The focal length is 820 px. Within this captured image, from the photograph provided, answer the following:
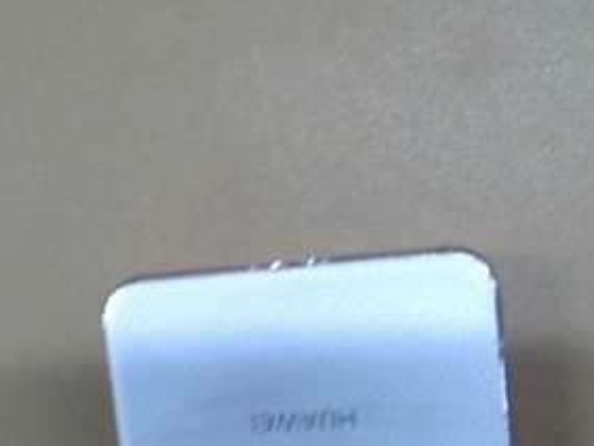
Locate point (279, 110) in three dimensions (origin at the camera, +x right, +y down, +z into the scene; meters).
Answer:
(-0.003, -0.021, 0.165)

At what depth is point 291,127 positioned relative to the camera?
16.4cm

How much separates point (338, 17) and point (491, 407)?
8.0 cm

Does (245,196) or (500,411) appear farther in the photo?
(245,196)

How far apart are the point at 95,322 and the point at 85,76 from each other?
1.92 inches

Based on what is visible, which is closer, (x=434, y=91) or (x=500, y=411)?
(x=500, y=411)

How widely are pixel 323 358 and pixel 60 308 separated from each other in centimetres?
5.9

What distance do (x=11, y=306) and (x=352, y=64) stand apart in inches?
3.32

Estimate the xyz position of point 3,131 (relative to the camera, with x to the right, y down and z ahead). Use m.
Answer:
(-0.058, -0.018, 0.173)

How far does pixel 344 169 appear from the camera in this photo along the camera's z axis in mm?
162

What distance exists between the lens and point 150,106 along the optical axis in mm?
168

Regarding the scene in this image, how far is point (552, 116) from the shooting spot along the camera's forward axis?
156 millimetres

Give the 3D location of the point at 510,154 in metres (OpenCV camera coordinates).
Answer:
(0.041, -0.013, 0.157)

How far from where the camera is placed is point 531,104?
0.515 feet

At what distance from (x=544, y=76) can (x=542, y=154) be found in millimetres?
15

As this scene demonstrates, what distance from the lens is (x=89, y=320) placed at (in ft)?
0.556

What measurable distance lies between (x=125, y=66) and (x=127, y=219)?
3.0 centimetres

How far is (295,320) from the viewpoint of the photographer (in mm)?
145

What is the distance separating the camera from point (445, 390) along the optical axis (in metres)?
0.142

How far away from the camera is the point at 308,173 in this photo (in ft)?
0.536

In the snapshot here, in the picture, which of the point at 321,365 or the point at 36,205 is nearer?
the point at 321,365
